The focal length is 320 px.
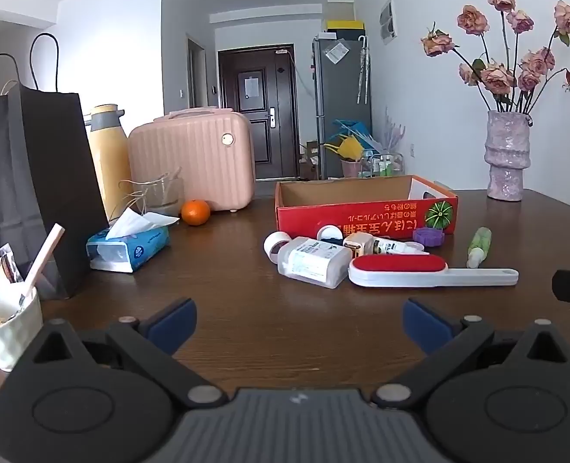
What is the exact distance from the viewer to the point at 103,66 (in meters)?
2.567

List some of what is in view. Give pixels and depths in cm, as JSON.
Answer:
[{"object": "red cardboard box", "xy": [366, 216], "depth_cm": 53.7}, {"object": "white pill bottle", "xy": [310, 263], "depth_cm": 41.7}, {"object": "tissue pack", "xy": [128, 245], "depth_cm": 48.3}, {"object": "brown table", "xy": [238, 291], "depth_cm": 42.9}, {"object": "purple cap", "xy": [428, 236], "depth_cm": 50.2}, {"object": "green spray bottle", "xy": [479, 245], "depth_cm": 43.7}]

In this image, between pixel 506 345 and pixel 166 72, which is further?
pixel 166 72

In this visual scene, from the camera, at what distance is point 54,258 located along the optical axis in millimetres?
391

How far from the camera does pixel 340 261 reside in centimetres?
41.9

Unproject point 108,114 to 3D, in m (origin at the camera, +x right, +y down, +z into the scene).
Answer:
(-0.474, -0.307, 0.731)

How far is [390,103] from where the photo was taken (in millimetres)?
2489

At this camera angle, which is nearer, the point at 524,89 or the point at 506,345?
the point at 506,345

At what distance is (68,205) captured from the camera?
17.99 inches

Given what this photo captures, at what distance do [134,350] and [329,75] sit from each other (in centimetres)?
343.3

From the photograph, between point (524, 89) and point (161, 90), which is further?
point (161, 90)

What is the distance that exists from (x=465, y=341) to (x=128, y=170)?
2.769ft

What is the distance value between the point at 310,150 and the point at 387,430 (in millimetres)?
4452

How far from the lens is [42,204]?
1.222ft

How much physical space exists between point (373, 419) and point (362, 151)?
2.817 m

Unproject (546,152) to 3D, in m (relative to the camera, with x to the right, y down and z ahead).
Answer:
(0.828, -0.244, 0.757)

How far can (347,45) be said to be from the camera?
2.914 meters

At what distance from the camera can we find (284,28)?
4.340m
